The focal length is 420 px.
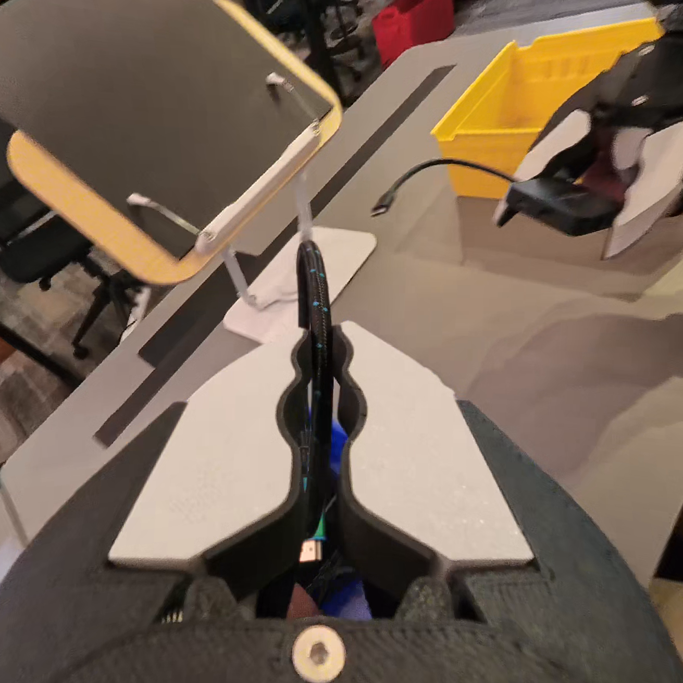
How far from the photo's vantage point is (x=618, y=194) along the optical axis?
349 mm

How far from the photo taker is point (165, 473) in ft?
0.24

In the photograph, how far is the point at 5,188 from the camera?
1.80 m

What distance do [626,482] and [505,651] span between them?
13.86 inches

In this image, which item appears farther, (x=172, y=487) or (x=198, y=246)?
(x=198, y=246)

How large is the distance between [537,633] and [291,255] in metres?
0.66

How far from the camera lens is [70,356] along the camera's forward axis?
2.13 metres

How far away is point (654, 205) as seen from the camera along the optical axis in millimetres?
273

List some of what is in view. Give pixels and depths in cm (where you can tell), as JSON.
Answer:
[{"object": "white stand", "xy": [262, 189], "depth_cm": 48.1}, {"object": "switch", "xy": [559, 199], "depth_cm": 29.2}, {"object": "yellow bin", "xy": [521, 102], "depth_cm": 66.7}, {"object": "grey table", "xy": [526, 350], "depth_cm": 43.1}, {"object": "black braided HDMI cable", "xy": [315, 290]}]

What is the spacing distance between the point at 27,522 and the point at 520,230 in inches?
29.56

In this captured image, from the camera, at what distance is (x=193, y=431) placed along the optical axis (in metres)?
0.08

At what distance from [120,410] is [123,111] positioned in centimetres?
39.6

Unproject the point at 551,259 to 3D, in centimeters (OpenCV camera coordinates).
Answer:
(23.6, -9.0, 49.2)

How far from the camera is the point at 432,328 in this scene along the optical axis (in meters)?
0.49

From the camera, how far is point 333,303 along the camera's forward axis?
0.58m

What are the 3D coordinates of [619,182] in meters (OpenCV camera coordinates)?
(0.216, -0.122, 0.345)

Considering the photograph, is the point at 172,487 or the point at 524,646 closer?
the point at 524,646
